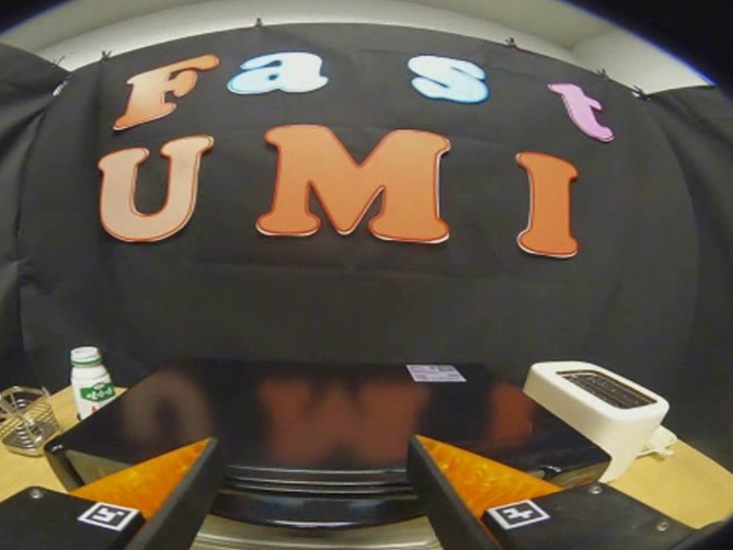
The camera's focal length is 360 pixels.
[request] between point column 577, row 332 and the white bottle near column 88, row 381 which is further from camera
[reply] point column 577, row 332
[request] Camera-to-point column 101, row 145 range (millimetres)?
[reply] 624 millimetres
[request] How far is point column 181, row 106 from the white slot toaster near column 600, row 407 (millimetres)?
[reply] 958 millimetres
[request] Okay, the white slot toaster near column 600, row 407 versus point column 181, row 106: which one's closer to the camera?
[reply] the white slot toaster near column 600, row 407
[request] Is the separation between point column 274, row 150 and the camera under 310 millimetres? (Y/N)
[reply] N
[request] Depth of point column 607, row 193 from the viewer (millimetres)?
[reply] 706 millimetres
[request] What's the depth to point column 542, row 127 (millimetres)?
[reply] 692 millimetres
